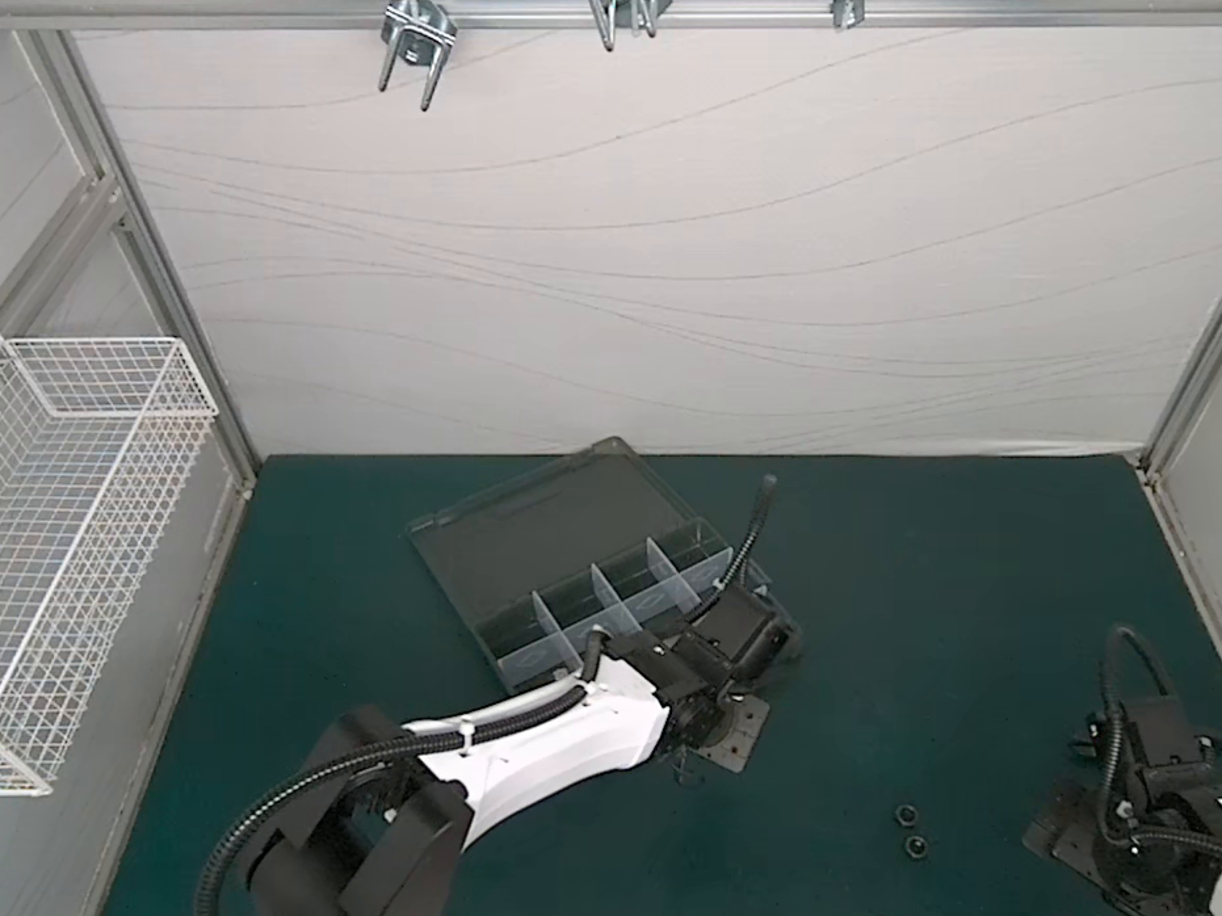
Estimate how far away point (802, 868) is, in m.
0.89
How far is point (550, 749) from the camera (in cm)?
55.7
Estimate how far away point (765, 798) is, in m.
0.97
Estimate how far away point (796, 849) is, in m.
0.92
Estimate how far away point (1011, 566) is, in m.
0.67
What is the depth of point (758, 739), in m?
0.81
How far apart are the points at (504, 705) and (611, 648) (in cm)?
10.8
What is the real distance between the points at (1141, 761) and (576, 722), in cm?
38.6
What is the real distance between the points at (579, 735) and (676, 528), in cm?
59.1
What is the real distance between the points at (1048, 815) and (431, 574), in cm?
69.8
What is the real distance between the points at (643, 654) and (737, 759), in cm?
19.5
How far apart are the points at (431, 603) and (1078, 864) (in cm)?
72.0
